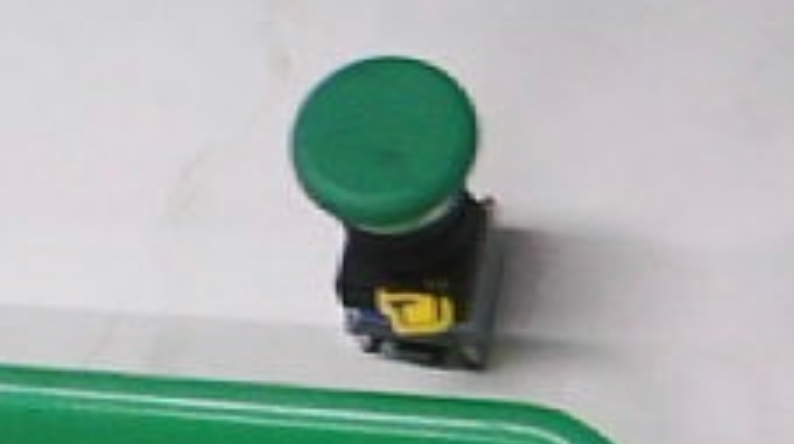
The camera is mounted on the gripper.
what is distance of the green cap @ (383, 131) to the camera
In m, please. 0.340
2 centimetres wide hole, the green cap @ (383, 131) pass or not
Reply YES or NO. NO.
